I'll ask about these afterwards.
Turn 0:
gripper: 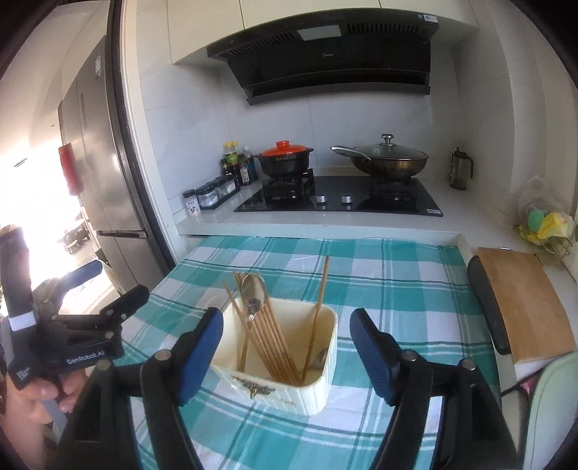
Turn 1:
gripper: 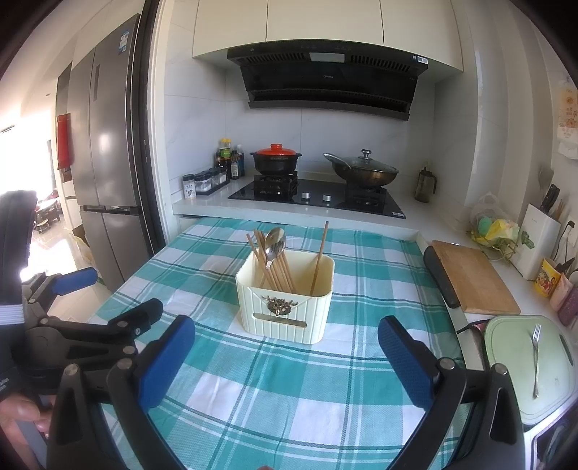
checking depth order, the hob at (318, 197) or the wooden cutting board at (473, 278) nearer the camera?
the wooden cutting board

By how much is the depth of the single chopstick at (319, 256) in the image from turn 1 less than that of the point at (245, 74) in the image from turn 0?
346 mm

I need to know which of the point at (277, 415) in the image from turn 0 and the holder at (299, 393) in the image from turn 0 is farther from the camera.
the point at (277, 415) in the image from turn 0

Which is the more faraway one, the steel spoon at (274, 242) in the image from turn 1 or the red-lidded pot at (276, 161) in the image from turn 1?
the red-lidded pot

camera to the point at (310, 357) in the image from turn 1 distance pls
364 mm

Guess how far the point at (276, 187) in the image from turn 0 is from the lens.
886 mm

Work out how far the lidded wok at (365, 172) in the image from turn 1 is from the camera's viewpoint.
818 mm

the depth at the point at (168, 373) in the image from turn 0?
70 mm

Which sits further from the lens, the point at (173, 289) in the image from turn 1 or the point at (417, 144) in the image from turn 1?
the point at (417, 144) in the image from turn 1

